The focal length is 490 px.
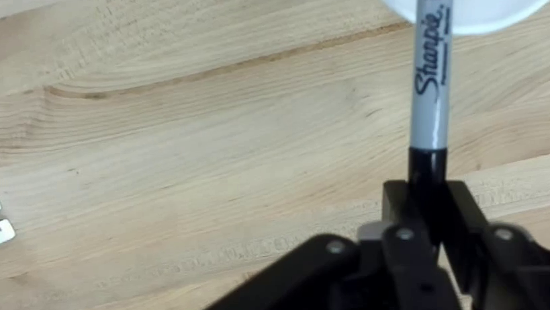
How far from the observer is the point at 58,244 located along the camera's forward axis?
37.4 cm

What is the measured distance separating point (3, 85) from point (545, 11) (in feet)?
1.064

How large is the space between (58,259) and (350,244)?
1.044 feet

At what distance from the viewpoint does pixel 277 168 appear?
332 millimetres

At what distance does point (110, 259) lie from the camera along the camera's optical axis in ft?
1.239

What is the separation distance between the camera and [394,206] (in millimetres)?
146

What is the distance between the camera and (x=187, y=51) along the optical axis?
300mm

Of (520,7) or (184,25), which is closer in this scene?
(520,7)

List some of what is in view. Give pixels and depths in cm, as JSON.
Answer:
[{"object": "marker", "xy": [434, 55], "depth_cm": 15.0}]

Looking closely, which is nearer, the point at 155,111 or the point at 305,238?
the point at 155,111

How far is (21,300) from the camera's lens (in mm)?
402

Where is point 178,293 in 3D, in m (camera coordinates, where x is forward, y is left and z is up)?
(0.389, 0.072, -0.106)

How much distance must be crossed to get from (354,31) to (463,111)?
87 millimetres

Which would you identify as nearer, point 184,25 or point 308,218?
point 184,25

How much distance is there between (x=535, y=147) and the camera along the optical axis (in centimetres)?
30.9

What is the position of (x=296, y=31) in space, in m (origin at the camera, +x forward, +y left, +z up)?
(0.289, -0.013, 0.072)

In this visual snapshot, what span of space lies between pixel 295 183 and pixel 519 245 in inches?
8.86

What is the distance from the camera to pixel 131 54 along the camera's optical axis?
0.999 ft
